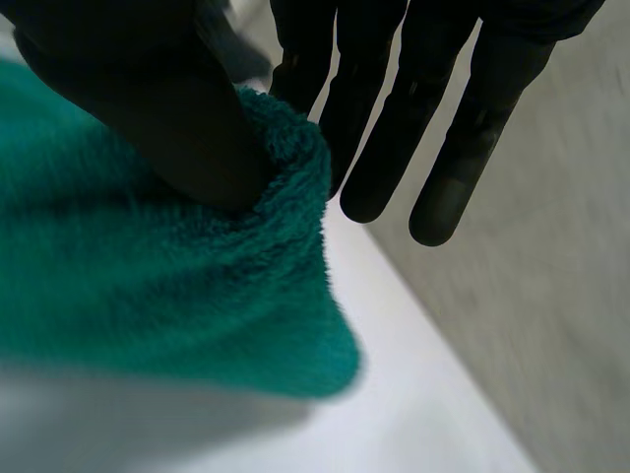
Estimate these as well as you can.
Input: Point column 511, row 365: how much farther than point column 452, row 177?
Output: 0.468 m
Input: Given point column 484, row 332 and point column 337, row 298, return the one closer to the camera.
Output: Point column 337, row 298
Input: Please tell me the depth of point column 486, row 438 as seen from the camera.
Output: 0.492 m
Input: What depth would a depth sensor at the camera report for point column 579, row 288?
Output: 0.551 m
